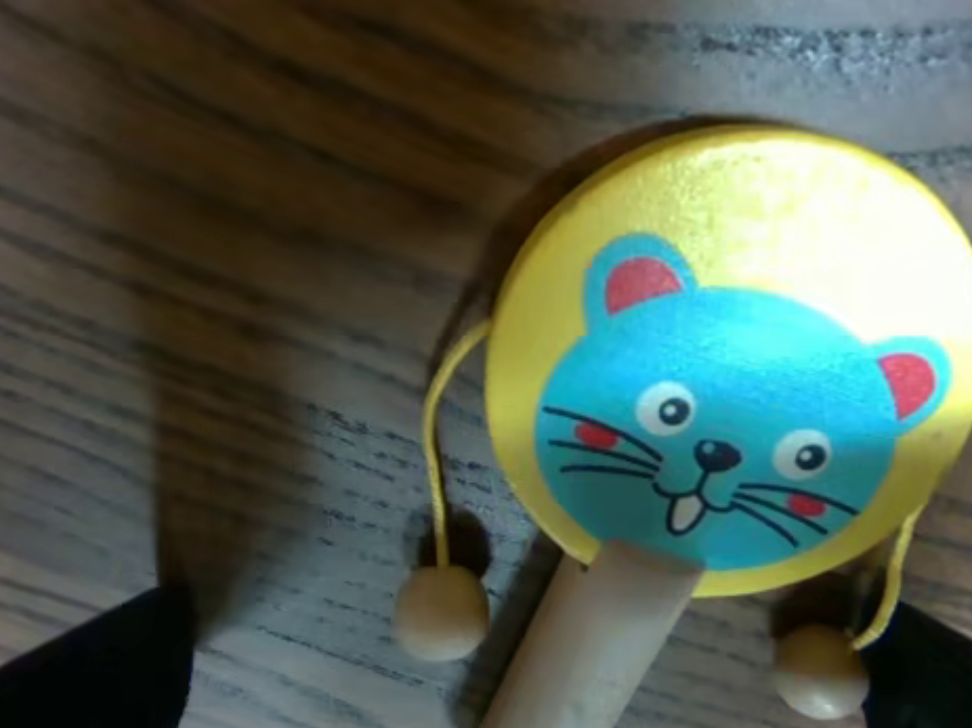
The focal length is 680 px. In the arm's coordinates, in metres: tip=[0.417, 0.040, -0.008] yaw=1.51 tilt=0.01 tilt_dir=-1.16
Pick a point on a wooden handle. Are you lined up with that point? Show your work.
Wooden handle: pixel (611, 607)
Spot straight below the gripper: (521, 620)
Gap right in the picture ≈ 0.010 m
Gap up in the picture ≈ 0.015 m
Picture right, in the arm's axes = (cos(yaw), sin(yaw)) = (cos(1.51), sin(1.51)) = (0.061, 0.998)
Picture up, in the arm's axes = (-sin(yaw), cos(yaw)) = (-0.998, 0.061)
Move = gap right · picture right + gap up · picture up = 0.010 · (0.061, 0.998) + 0.015 · (-0.998, 0.061) = (-0.014, 0.011) m
Target = tip + move = (0.417, 0.040) + (-0.014, 0.011) = (0.403, 0.051) m
Length of the move = √((-0.014)² + 0.011²) = 0.018 m
Lined up (within 0.02 m)? 0.018 < 0.02, so yes
